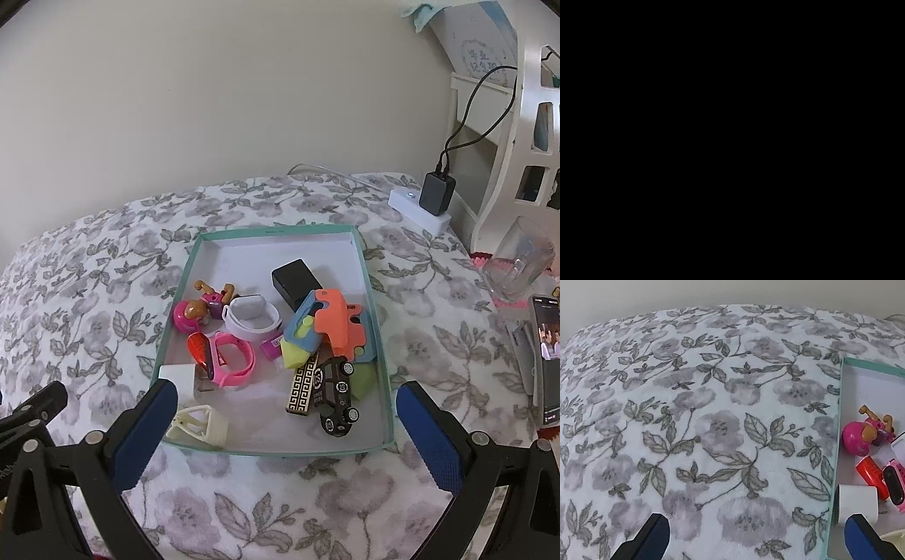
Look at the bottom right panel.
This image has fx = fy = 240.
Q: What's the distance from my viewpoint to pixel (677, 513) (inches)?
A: It's about 10.3 inches away.
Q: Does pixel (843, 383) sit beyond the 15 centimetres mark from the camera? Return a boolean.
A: true
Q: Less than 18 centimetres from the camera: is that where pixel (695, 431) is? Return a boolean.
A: false
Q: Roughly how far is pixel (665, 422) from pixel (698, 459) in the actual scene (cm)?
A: They're about 8.9 centimetres apart.
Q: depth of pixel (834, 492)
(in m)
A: Roughly 0.220 metres from the viewpoint.
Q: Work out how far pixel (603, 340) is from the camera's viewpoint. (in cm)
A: 60.4 centimetres from the camera.
